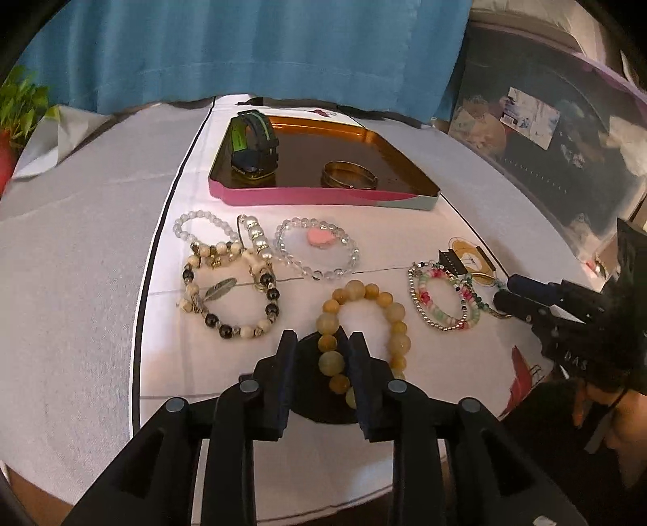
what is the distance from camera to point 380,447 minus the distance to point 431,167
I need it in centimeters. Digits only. -26.9
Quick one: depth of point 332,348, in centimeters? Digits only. 13.0
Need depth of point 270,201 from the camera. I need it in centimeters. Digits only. 20.6
